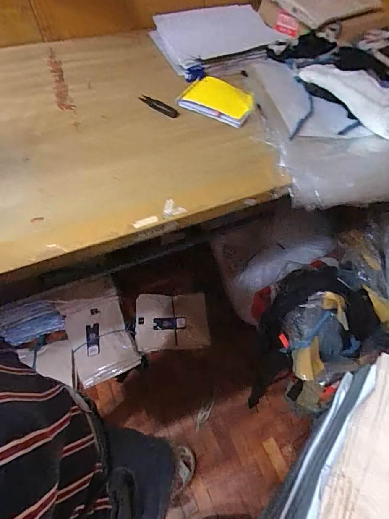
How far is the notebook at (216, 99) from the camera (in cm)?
67.5
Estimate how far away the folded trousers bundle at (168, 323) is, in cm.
124.7
